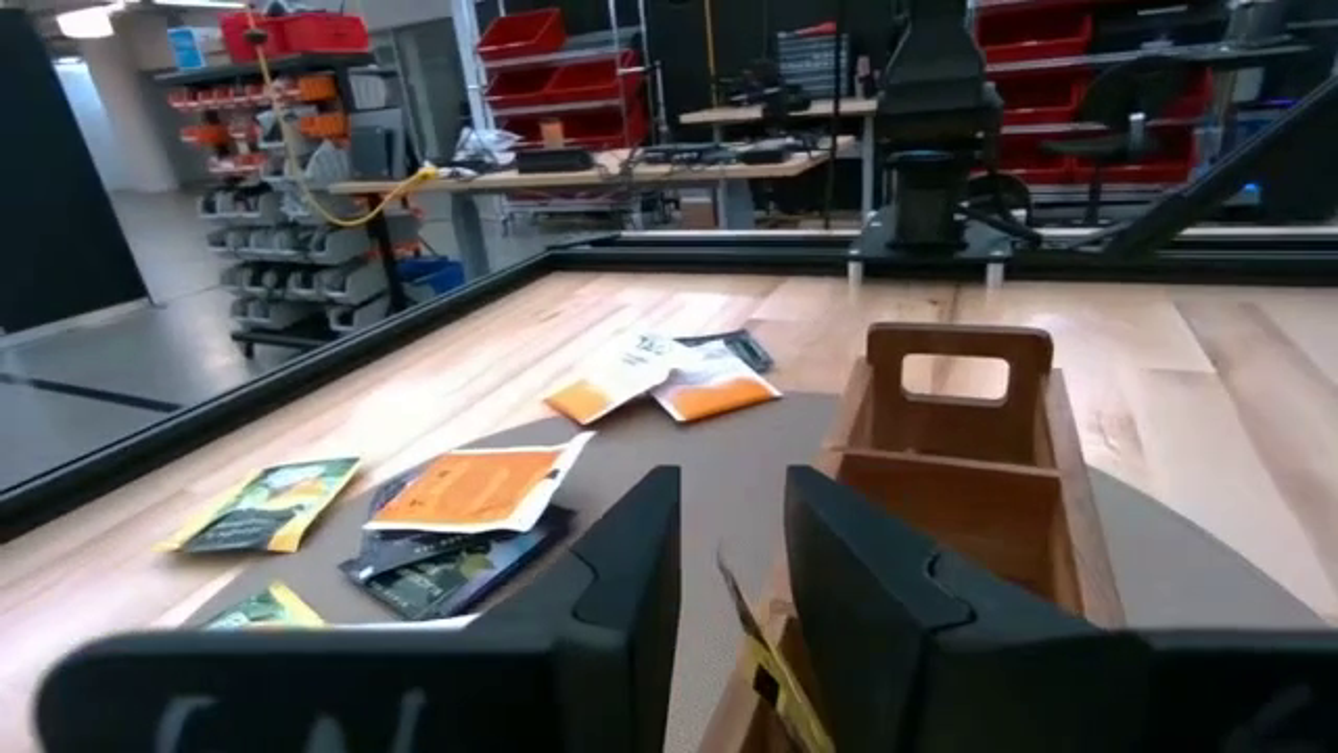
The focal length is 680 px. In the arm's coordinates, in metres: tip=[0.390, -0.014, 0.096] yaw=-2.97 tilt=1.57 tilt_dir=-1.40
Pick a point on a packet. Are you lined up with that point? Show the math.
Packet: at (774, 670)
Where the gripper would land if it went straight down: (738, 740)
Gap right in the image ≈ 0.009 m
Gap up in the image ≈ 0.017 m
Image right, in the arm's axes = (cos(yaw), sin(yaw)) = (cos(-2.97), sin(-2.97)) = (-0.985, -0.171)
Image up, in the arm's axes = (-sin(yaw), cos(yaw)) = (0.171, -0.985)
Move = gap right * image right + gap up * image up = 0.009 * (-0.985, -0.171) + 0.017 * (0.171, -0.985) = (-0.006, -0.018) m
New position = tip + move = (0.390, -0.014) + (-0.006, -0.018) = (0.384, -0.032) m
Length of the move = sqrt((-0.006)^2 + (-0.018)^2) = 0.019 m
Lined up (within 0.02 m)? 0.019 < 0.02, so yes
